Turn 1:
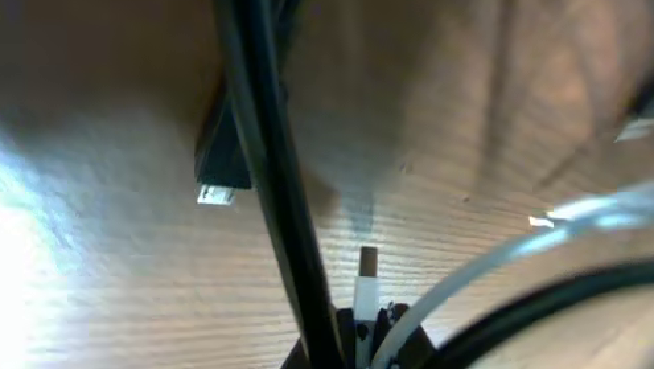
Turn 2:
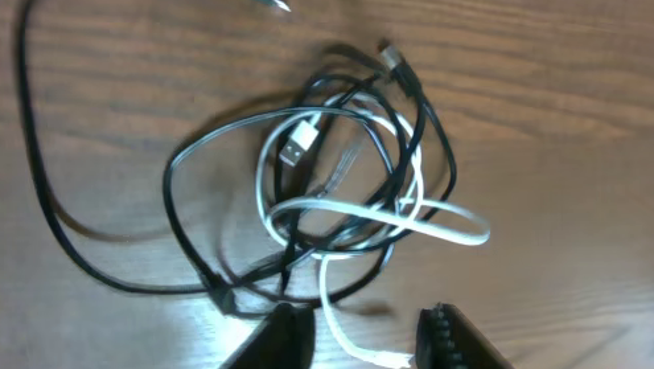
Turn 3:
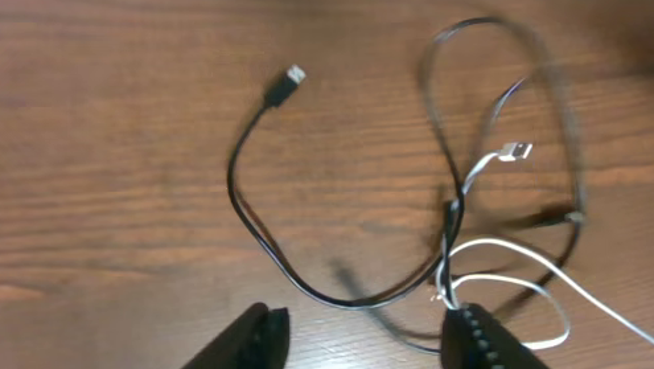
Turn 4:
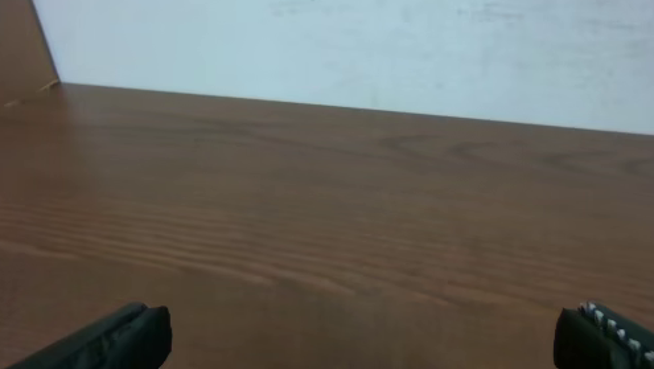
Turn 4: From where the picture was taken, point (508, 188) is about 44.2 cm away.
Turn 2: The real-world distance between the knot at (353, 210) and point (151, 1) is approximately 16.1 cm.
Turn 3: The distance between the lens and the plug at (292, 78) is 35.3 cm.
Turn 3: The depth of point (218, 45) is 35.6 cm.
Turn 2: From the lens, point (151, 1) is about 23.0 cm away.
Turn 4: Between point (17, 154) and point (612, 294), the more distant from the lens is point (17, 154).
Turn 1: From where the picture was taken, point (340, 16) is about 7.5 cm away.
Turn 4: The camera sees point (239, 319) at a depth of 30.6 cm.
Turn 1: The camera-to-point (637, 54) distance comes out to 13.0 cm.
